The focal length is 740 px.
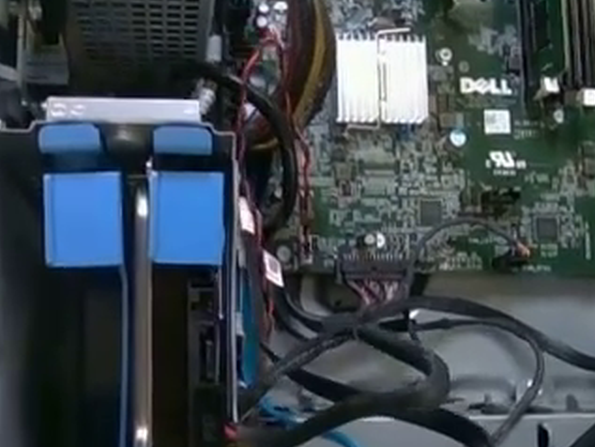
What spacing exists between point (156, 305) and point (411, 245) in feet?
0.597

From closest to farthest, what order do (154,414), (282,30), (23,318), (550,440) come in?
1. (154,414)
2. (23,318)
3. (550,440)
4. (282,30)

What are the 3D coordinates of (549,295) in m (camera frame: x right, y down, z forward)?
(0.124, 0.037, 0.379)

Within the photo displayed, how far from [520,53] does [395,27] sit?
0.065 metres

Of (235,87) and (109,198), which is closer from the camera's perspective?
(109,198)

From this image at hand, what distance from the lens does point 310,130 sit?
1.184ft

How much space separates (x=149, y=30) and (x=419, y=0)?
0.522 ft

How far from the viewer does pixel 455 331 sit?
1.207 feet

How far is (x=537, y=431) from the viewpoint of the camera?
0.890 ft

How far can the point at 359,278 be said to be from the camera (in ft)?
1.144

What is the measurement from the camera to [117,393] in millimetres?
332

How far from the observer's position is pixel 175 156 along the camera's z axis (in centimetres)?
21.0

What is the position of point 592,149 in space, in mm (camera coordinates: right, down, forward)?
(144, -36, 384)

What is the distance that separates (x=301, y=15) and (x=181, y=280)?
135 mm

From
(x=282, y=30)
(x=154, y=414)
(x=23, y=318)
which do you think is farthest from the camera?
(x=282, y=30)

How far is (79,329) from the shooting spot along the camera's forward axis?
335 millimetres

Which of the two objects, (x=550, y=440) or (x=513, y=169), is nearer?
(x=550, y=440)

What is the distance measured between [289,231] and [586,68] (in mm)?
164

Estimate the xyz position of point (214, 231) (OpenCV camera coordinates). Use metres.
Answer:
(-0.024, 0.003, 0.207)

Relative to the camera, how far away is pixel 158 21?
0.276 metres

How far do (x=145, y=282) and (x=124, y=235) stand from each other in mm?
15

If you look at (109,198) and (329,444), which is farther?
(329,444)

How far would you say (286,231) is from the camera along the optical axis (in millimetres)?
350
